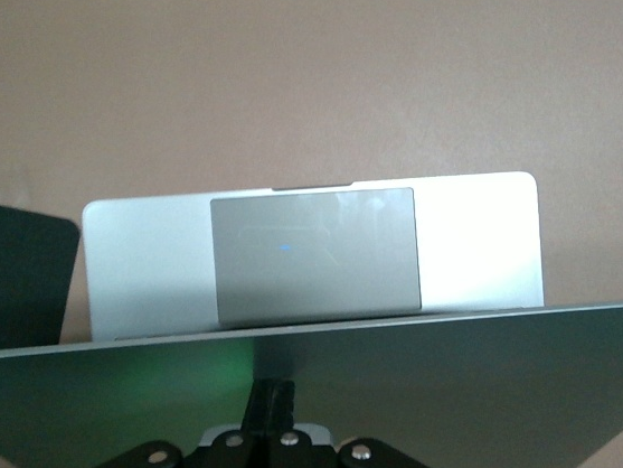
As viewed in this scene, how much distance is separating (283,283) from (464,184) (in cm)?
14.0

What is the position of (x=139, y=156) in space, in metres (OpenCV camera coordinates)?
(-0.116, -0.052, 0.290)

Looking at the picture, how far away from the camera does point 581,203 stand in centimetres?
30.4

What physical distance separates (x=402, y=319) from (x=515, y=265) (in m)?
0.181

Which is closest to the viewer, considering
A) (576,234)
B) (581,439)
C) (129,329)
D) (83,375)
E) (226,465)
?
(226,465)

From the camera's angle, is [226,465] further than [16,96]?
No

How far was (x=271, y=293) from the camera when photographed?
0.940 ft

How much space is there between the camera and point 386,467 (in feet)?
0.334

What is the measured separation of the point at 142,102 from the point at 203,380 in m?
0.209

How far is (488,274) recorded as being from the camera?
0.969 feet

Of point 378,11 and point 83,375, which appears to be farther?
point 378,11

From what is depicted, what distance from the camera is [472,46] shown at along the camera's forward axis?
0.992 ft

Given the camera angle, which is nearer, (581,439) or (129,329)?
(581,439)

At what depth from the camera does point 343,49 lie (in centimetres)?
29.8

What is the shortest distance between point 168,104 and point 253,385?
0.211 metres

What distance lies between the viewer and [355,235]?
0.954 ft

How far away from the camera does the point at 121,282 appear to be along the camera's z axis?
11.09 inches

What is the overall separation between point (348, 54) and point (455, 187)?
0.382 feet

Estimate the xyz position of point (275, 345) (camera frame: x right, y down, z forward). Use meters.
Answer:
(-0.012, 0.038, 0.149)

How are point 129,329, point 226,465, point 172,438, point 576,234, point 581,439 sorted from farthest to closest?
point 576,234
point 129,329
point 581,439
point 172,438
point 226,465

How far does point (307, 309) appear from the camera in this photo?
287 mm

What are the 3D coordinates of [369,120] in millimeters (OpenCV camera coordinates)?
(39, -77, 298)

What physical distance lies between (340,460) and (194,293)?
0.645ft
